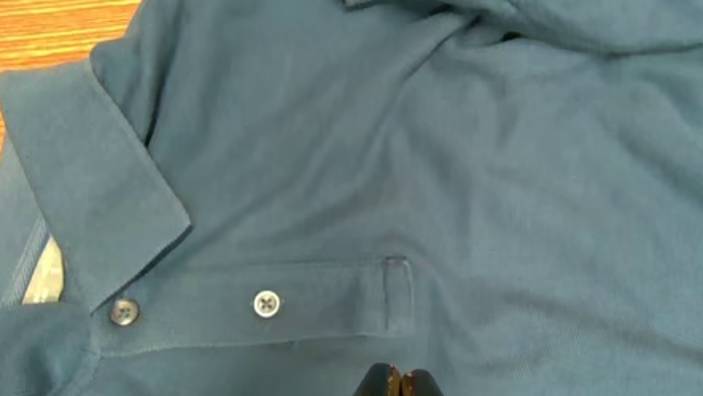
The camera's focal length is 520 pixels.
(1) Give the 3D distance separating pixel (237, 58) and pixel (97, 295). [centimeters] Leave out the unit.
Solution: 13.1
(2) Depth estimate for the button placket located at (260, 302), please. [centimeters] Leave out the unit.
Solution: 24.3
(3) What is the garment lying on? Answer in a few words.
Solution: A wood-grain surface
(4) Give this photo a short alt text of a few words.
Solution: Blue-grey collared shirt laid out, seen close up
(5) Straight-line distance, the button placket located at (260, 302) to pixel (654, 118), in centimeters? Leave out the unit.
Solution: 22.4
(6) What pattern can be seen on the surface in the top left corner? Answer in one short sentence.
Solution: It has a streaky wood-grain pattern in orange and brown.
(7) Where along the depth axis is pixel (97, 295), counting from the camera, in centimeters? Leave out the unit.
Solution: 24.4
